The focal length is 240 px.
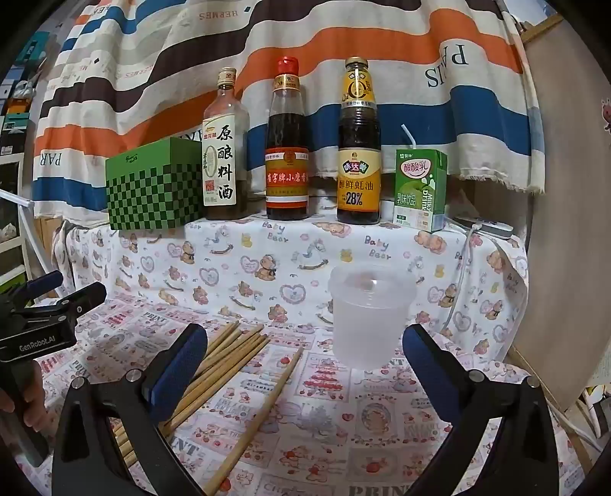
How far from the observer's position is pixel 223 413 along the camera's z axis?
17.4 centimetres

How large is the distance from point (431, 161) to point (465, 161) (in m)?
0.047

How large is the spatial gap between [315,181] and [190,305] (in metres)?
0.302

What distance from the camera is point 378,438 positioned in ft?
0.491

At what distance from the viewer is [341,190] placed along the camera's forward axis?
0.983 feet

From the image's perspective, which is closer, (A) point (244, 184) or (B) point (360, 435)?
(B) point (360, 435)

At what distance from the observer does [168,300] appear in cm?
37.0

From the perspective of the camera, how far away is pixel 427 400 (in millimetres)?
183

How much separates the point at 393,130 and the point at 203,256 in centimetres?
34.4

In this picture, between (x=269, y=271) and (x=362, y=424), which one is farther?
(x=269, y=271)

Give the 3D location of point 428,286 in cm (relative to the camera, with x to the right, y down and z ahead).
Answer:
(16.9, 4.0, 29.0)

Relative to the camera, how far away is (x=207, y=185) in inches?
12.87

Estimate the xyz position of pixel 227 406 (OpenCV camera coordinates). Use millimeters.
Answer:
(-75, 144, 184)

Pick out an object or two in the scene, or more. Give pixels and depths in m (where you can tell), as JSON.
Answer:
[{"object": "translucent plastic cup", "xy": [369, 317], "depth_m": 0.213}, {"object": "white cable", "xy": [464, 267]}]

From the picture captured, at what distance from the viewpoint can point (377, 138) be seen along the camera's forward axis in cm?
27.0

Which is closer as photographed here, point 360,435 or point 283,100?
point 360,435

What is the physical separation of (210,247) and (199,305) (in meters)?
0.110

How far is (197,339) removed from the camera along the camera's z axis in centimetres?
8.9
